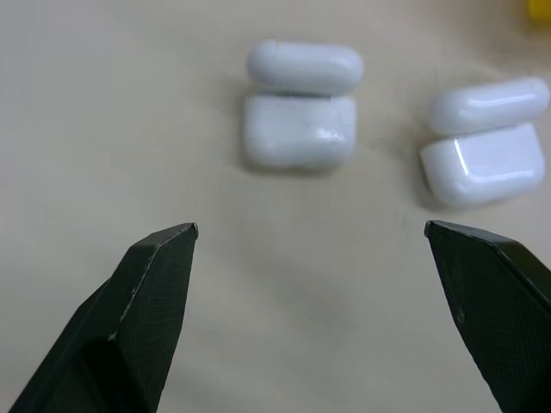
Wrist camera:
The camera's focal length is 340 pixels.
<question>distance from camera to the spot at (434, 206)?</question>
<answer>15.4 centimetres</answer>
<question>distance from camera to the spot at (507, 308)?</question>
<answer>6.7 centimetres</answer>
<question>Could you work out the distance between the spot at (283, 149) and the spot at (405, 187)?</question>
<answer>5.9 centimetres</answer>
<question>I need to know: is the spot at (273, 137) over 6 centimetres from the camera? Answer yes or no.</question>
<answer>yes</answer>
<question>I'd like the distance from the camera to the spot at (405, 187).</question>
<answer>15.5 centimetres</answer>
